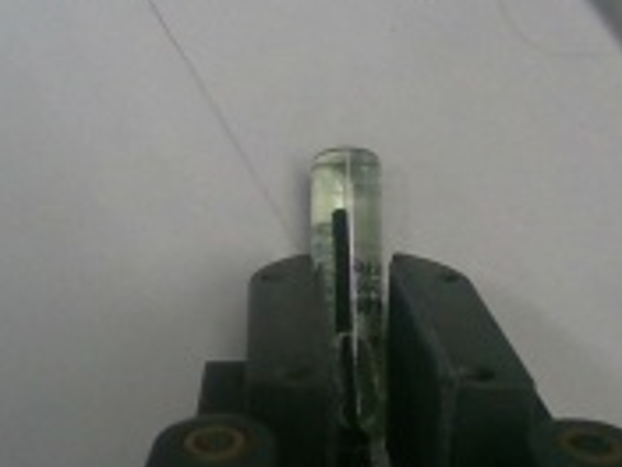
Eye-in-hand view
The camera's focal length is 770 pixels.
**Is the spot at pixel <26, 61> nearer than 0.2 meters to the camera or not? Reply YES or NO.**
YES

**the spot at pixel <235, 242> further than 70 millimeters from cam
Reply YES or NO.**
YES

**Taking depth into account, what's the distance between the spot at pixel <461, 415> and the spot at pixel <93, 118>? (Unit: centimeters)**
8 centimeters

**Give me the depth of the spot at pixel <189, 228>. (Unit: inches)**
It's about 5 inches away.

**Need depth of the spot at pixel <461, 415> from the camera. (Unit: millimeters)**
The camera is 72 millimeters from the spot at pixel <461, 415>.

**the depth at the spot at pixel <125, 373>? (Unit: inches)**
It's about 4 inches away.

